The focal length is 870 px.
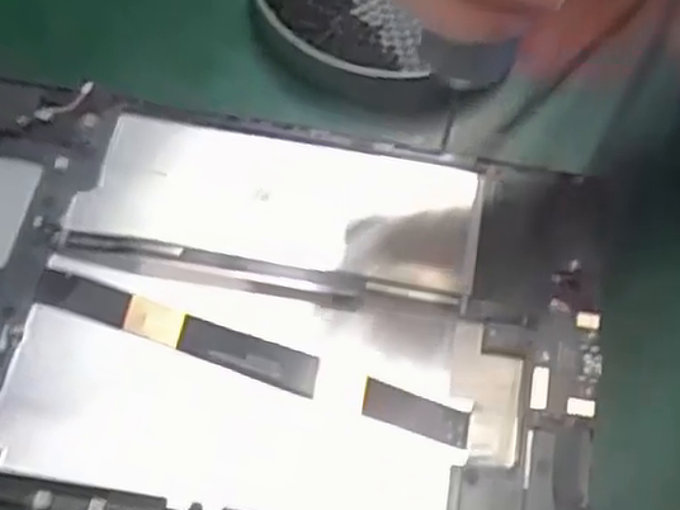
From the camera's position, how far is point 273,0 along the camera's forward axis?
36.3 cm

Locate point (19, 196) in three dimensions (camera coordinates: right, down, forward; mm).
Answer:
(-106, -18, 306)

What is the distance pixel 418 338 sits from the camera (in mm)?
280

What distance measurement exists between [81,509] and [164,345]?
0.06m

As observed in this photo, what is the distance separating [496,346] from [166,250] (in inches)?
4.39

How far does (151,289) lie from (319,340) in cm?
5.9

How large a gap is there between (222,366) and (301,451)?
3.8 cm

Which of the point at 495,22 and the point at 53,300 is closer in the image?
the point at 495,22

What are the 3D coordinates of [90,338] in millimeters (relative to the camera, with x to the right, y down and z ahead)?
(-78, 27, 284)

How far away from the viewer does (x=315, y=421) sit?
0.27 metres

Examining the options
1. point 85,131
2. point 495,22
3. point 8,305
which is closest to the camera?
point 495,22

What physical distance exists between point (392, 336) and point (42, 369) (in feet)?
0.36

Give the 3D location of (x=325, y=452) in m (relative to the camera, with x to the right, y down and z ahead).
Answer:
(-0.004, 0.061, 0.265)

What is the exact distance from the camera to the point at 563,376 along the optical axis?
27.4 cm

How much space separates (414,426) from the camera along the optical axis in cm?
26.9

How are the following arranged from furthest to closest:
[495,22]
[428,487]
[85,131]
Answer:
1. [85,131]
2. [428,487]
3. [495,22]

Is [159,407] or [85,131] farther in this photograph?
[85,131]

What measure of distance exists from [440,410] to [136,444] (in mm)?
93

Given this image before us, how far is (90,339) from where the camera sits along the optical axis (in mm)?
284

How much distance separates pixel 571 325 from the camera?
11.08 inches

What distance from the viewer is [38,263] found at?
29.6cm

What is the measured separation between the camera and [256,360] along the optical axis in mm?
276
